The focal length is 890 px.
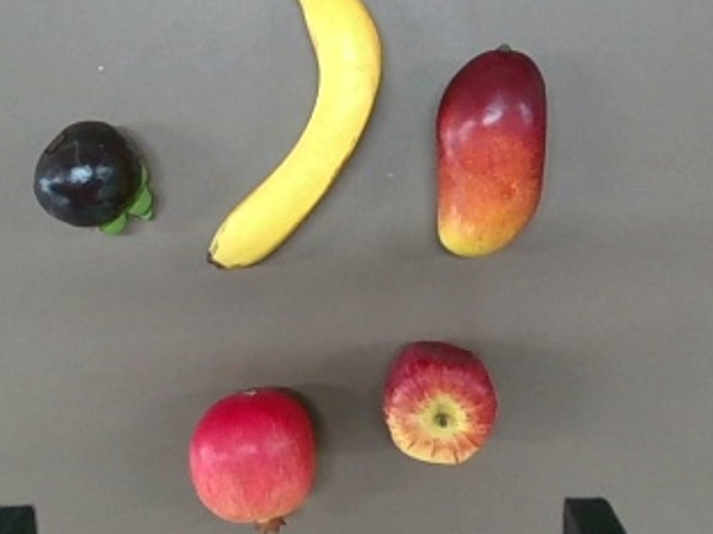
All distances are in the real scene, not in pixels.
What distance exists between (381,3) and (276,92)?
84mm

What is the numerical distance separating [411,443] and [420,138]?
0.596 feet

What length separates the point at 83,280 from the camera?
0.57 meters

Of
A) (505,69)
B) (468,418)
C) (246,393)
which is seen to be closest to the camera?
(505,69)

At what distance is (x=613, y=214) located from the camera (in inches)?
21.67

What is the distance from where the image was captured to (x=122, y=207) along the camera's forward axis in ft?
1.72

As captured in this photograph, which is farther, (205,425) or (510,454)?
(510,454)

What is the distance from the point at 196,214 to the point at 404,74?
15.6 centimetres

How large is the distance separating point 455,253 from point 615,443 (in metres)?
0.16

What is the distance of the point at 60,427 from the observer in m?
0.59

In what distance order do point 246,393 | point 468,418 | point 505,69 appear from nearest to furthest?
point 505,69, point 468,418, point 246,393

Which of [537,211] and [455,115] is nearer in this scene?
[455,115]

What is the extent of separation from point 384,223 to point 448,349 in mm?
87

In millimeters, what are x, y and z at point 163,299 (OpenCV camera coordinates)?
(-123, 20, 572)

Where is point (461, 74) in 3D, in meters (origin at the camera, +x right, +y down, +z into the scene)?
(0.060, -0.110, 0.499)

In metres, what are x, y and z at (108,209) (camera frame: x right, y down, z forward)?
(-0.143, -0.034, 0.515)

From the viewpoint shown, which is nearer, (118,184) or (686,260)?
(118,184)

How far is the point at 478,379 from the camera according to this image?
528 mm

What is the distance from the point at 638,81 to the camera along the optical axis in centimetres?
53.1

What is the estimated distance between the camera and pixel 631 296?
56.2 cm

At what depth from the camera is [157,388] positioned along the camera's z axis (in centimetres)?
58.6

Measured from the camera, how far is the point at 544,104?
1.632ft
